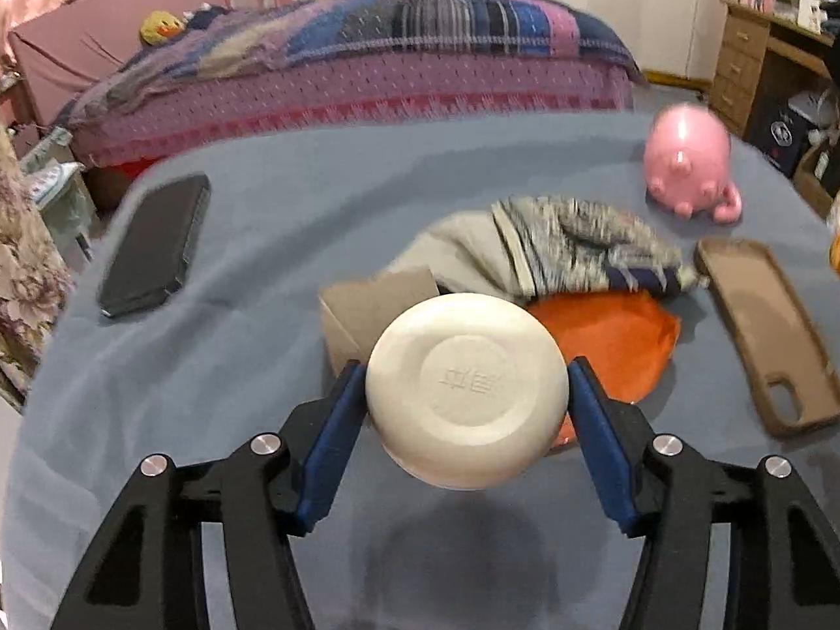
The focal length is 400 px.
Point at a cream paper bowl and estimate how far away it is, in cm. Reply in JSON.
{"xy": [465, 426], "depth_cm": 10.1}
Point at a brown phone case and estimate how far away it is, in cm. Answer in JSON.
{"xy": [769, 329], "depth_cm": 19.9}
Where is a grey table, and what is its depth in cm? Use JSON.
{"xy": [257, 218], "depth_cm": 28.0}
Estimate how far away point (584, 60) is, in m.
1.01
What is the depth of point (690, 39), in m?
2.12
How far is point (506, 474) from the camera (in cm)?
10.0
